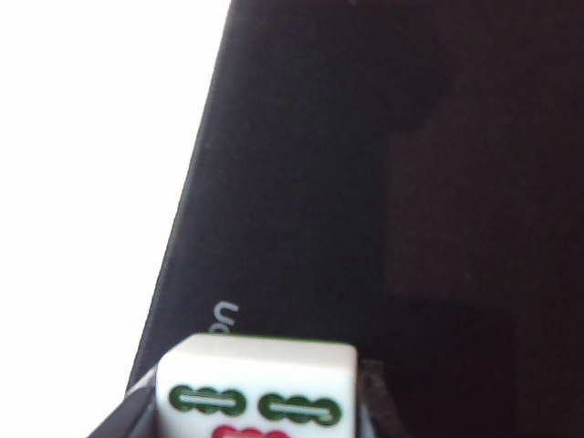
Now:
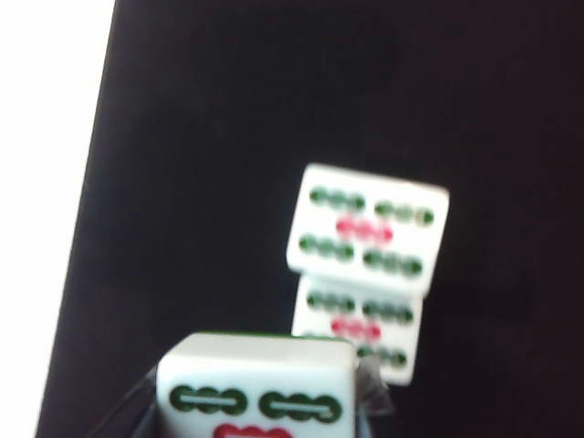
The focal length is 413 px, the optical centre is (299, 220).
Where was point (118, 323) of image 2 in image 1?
[315, 87]
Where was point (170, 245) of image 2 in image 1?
out of view
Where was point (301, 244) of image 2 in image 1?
out of view
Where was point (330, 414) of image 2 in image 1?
moved
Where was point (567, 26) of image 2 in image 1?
out of view
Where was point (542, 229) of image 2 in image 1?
out of view
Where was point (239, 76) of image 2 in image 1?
out of view
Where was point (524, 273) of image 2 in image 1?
out of view
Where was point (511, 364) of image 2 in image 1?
out of view
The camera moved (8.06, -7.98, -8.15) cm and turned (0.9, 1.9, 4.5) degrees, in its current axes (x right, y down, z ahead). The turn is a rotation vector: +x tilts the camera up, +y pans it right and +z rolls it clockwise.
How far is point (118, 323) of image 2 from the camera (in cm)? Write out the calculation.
In image 1: (315, 87)
Lens distortion: small
Without the rotation = (315, 87) rotated by (-0.9, -1.9, -4.5) degrees = (291, 94)
Disparity in y = 94 - 323 = -229 px
Pixels from centre = 94 - 220 = -126 px
Depth = (focal length · move down - pixels from centre · move ahead) / disparity = (413 · (-7.98) - (-126) · (-8.15)) / (-229) = (-3295.74 - 1026.9) / (-229) = -4322.64 / (-229) = 18.9 cm
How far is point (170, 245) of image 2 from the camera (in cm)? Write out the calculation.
In image 1: out of view, so can't triangulate
Depth by eye ≈ 18.5 cm
